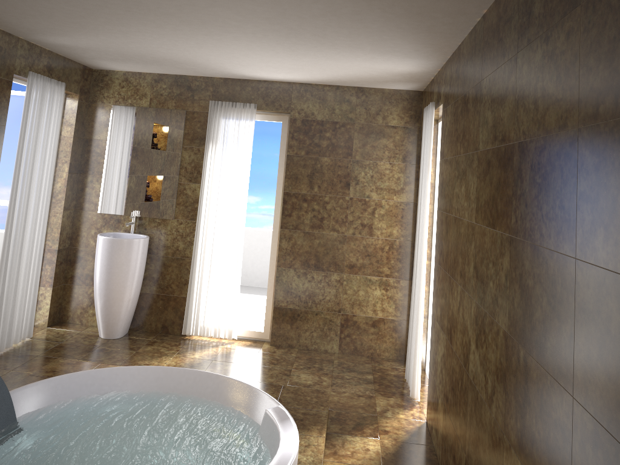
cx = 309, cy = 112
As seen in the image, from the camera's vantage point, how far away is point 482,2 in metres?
2.56

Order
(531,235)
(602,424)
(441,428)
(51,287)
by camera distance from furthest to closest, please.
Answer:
(51,287) → (441,428) → (531,235) → (602,424)

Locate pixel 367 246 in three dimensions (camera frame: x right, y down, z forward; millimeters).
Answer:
(543, 1259, 4917)

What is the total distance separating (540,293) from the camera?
165 cm

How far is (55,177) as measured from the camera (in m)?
5.04

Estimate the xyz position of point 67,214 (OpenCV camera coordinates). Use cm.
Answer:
(-235, 99, 507)

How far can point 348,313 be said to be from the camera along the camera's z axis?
15.9 feet

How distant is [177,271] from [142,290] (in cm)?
38

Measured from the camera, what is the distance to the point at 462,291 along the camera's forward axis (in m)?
2.75

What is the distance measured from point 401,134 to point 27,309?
3648 mm

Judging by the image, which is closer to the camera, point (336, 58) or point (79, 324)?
point (336, 58)

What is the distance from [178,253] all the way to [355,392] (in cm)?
208

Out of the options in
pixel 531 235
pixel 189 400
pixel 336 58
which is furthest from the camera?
pixel 336 58

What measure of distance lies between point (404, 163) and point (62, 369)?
10.6 ft

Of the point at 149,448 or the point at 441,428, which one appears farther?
the point at 441,428

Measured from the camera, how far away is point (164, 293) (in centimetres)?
501

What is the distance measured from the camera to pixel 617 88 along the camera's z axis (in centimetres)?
126

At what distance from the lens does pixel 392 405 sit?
378 cm

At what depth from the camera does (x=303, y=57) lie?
4.05 m

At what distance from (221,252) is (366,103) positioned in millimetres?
1990

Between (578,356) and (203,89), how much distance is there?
4.35 metres

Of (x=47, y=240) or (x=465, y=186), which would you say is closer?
(x=465, y=186)

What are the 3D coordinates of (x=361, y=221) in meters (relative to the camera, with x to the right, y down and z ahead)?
(0.48, 1.03, 4.95)
